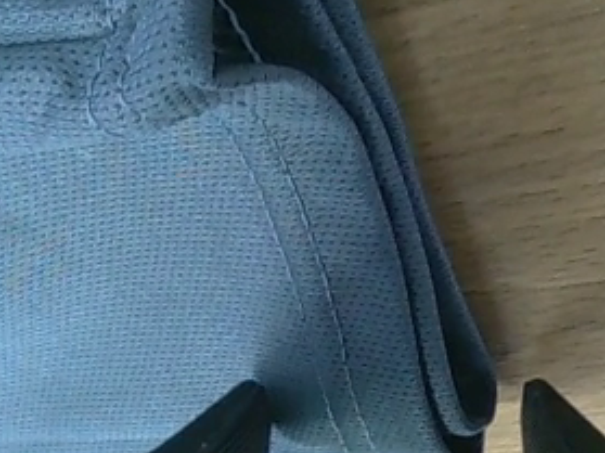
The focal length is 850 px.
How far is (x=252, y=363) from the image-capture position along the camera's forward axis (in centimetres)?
14.6

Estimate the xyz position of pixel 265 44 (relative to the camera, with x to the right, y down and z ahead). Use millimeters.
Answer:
(-4, -22, 106)

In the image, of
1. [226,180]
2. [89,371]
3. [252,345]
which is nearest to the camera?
[226,180]

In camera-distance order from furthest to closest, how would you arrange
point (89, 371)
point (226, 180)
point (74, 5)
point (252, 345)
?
point (89, 371)
point (252, 345)
point (226, 180)
point (74, 5)

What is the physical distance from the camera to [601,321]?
0.440ft

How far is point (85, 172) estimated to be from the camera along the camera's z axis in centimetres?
13.2

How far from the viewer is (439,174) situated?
4.80 inches

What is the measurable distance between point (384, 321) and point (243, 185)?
0.028 metres

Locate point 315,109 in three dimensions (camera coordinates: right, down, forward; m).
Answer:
(0.002, -0.014, 0.106)

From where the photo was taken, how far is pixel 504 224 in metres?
0.125

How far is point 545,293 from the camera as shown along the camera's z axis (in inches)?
5.22

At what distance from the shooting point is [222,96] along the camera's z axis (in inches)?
4.05

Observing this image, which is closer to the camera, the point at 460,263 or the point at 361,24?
the point at 361,24

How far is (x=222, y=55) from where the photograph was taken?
4.10 inches

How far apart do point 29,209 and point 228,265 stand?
0.033m

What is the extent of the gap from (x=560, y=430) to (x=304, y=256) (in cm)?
4.4

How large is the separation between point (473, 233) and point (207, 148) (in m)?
0.041

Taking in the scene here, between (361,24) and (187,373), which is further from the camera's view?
(187,373)

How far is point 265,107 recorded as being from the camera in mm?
108

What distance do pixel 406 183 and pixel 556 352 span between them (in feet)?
0.155

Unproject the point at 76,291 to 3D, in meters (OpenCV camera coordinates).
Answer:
(-0.038, 0.011, 0.151)

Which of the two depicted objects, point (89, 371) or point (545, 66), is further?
point (89, 371)

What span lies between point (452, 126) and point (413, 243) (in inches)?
0.67
